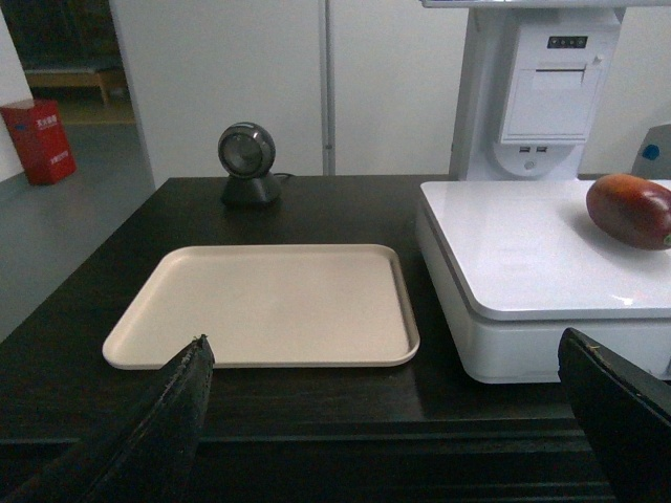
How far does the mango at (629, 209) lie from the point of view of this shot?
I'd say 37.9 centimeters.
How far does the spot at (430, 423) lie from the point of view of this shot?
I'd say 33.7 centimeters.
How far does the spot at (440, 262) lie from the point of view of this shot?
I'd say 43.5 centimeters.
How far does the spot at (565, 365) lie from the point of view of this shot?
I'd say 9.8 centimeters.
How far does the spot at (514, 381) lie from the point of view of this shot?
I'd say 34.6 centimeters.
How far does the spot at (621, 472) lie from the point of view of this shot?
I'd say 8.2 centimeters.
